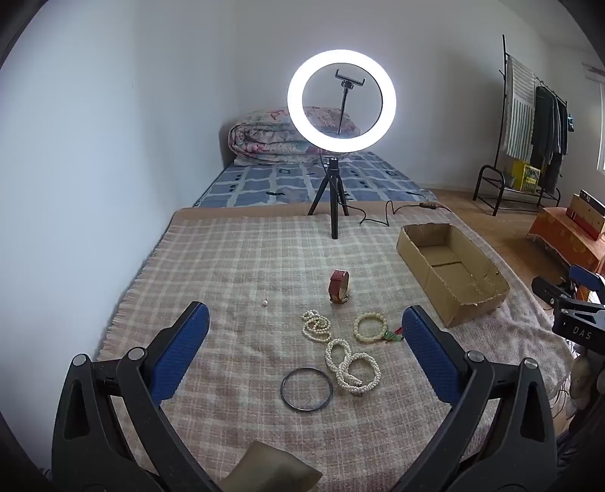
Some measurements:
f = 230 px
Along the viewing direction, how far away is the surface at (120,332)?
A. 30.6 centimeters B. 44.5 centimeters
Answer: A. 30.6 centimeters
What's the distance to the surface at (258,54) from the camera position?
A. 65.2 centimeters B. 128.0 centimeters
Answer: B. 128.0 centimeters
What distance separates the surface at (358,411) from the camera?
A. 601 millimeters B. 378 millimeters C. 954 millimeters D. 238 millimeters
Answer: D. 238 millimeters
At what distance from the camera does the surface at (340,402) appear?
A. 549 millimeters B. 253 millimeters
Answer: B. 253 millimeters
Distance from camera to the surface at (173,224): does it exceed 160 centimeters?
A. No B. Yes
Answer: A. No
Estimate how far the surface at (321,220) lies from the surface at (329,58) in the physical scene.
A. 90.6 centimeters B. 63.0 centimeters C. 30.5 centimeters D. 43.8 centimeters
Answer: D. 43.8 centimeters
